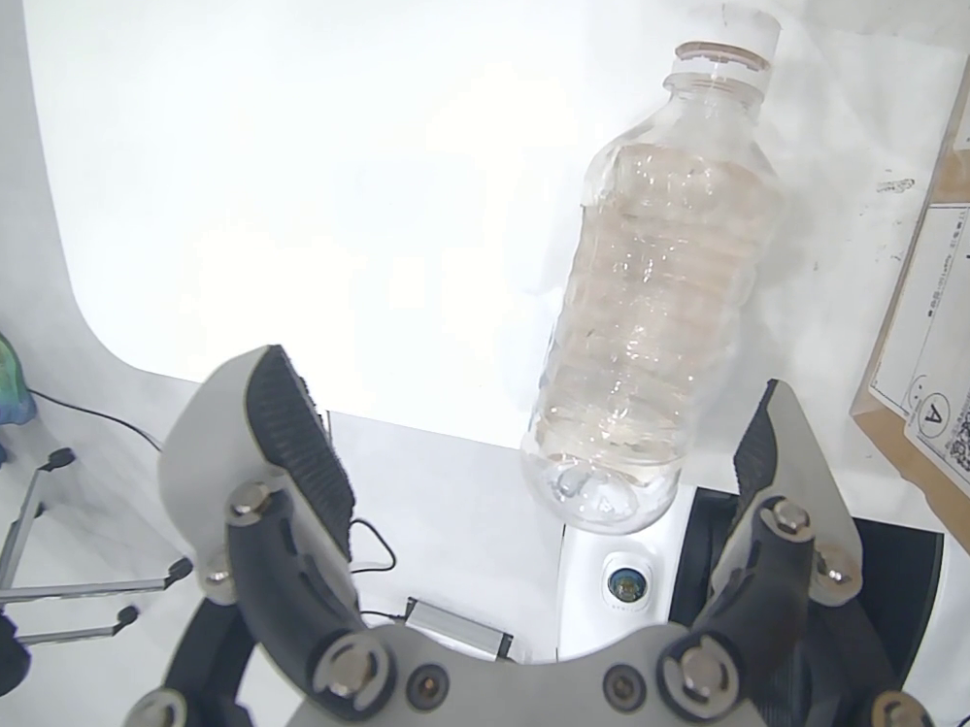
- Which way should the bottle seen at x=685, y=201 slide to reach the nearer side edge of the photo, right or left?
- Right.
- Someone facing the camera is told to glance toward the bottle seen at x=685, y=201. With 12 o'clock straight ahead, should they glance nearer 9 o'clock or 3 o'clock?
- 9 o'clock.
